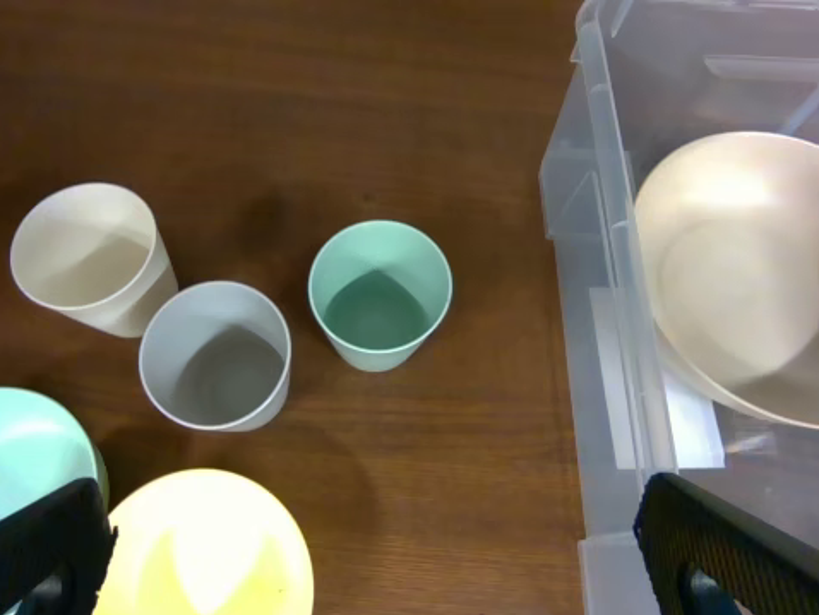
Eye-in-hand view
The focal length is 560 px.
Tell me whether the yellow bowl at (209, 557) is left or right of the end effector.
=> Looks like left.
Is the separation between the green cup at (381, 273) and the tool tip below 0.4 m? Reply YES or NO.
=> YES.
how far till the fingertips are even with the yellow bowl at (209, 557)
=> That'd be 0.156 m.
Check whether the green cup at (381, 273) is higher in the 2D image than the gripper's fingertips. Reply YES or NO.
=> YES.
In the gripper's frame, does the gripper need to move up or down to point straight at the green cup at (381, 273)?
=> It's down in the gripper's frame.
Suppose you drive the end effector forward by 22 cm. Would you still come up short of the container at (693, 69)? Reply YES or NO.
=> YES.
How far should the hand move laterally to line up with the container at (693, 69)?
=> My estimate is 0.201 m right.
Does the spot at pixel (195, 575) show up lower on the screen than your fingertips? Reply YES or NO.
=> YES.
